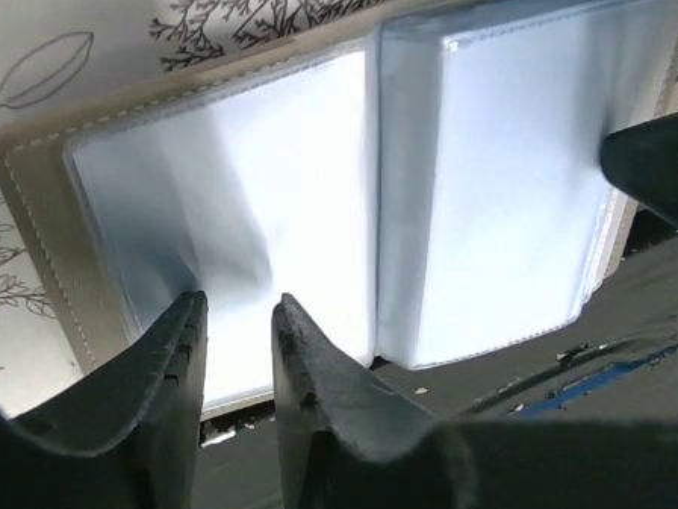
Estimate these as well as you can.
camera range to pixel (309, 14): 5 inches
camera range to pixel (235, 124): 5 inches
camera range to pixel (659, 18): 6 inches
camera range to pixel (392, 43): 5 inches
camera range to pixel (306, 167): 6 inches
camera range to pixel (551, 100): 6 inches
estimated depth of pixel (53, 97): 4 inches
